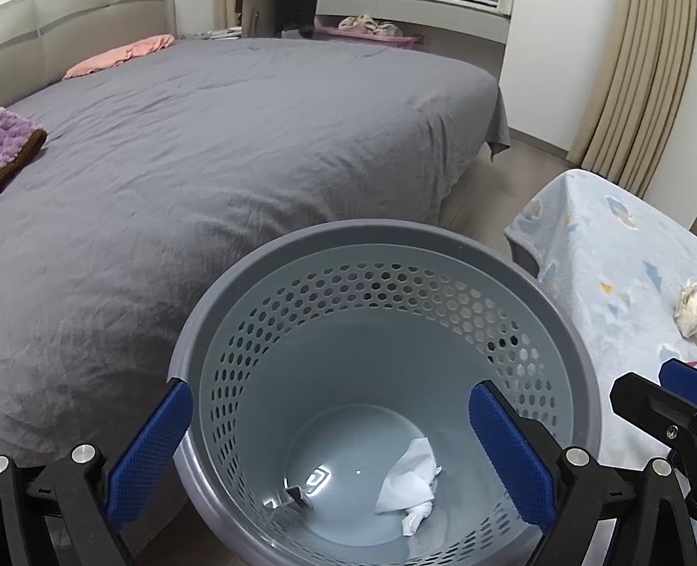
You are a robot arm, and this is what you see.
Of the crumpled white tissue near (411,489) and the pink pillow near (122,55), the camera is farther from the pink pillow.
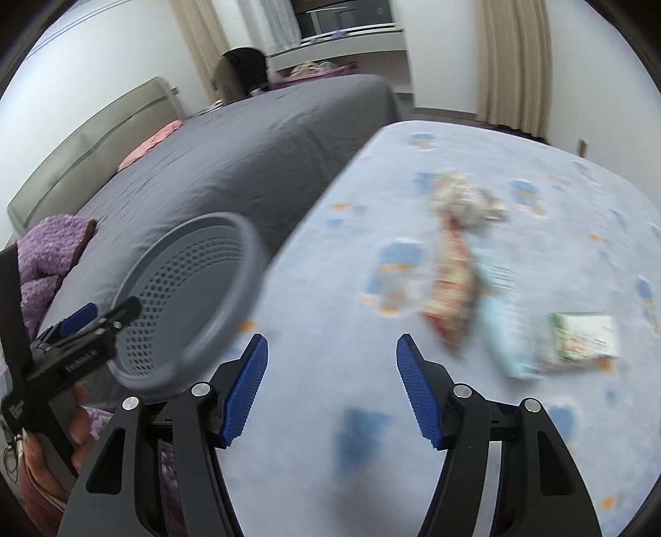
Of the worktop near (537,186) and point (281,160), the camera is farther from point (281,160).
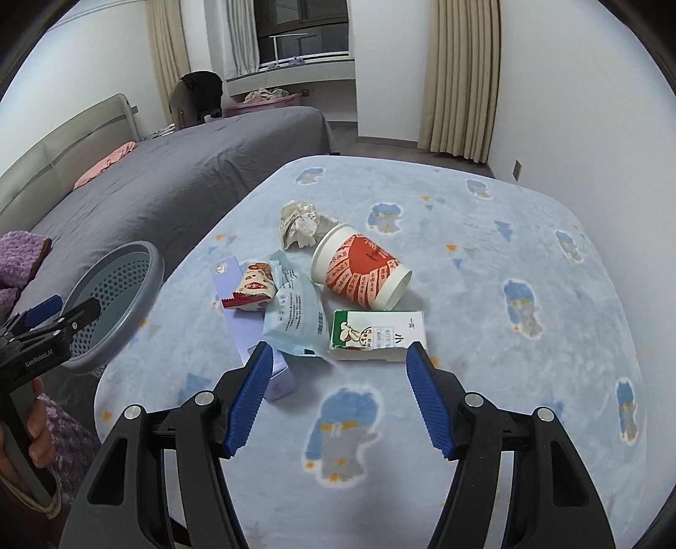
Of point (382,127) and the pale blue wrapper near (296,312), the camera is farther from point (382,127).
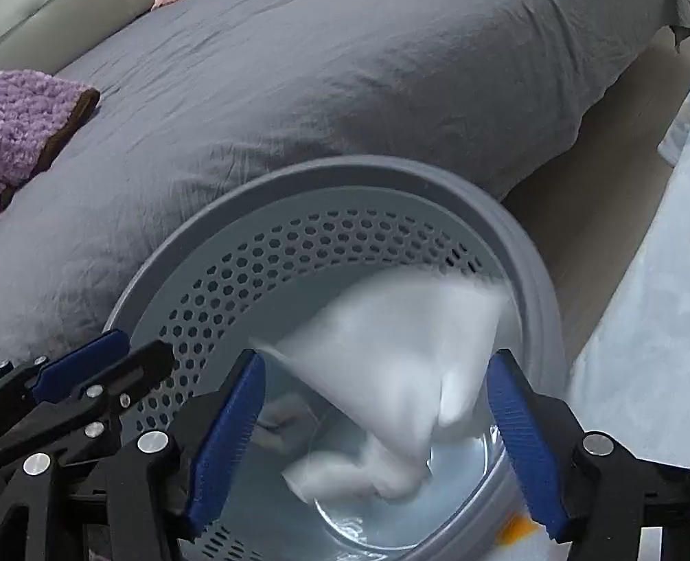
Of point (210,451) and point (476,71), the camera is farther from point (476,71).
